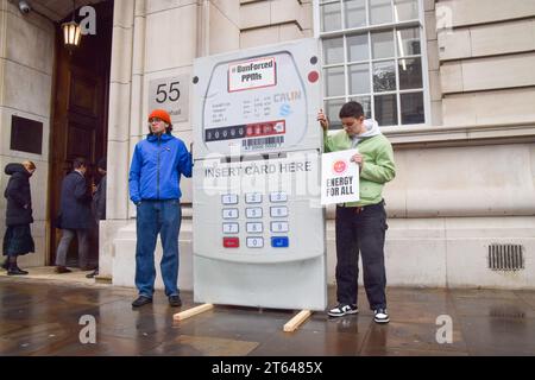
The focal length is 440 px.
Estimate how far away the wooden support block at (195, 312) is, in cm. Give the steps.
Edges: (173, 319), (213, 304)
True span ≈ 40.3 cm
Span in pixels = √((213 − 173)² + (319 − 304)²) = 43 px
Depth = focal length × true span ÷ span in pixels = 440 × 40.3 ÷ 43 = 412.4 cm
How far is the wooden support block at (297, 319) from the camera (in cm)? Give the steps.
Edges: (284, 332), (310, 310)
True span ≈ 28.1 cm
Span in pixels = √((310 − 284)² + (332 − 310)²) = 34 px
Depth = focal length × true span ÷ span in pixels = 440 × 28.1 ÷ 34 = 363.6 cm
